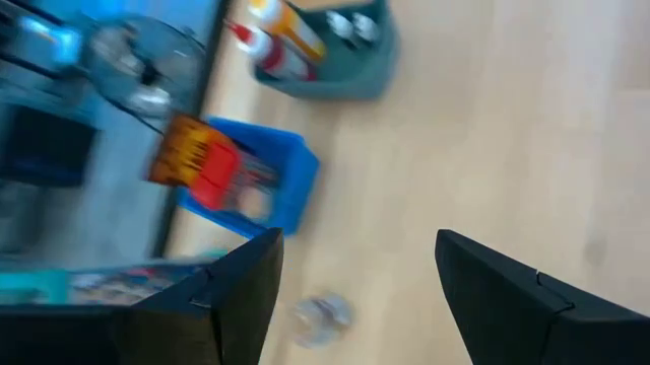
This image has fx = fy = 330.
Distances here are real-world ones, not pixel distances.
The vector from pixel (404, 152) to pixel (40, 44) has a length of 150.8 in.
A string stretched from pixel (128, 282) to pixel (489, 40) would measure 15.8 in.
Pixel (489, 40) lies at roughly 11.9 in from the camera.
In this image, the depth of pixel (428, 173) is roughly 12.1 in.
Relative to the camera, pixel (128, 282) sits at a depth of 11.7 in.
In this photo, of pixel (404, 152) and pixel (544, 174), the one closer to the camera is pixel (544, 174).
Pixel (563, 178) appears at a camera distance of 10.0 in.
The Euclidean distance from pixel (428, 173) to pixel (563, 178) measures 4.1 in.
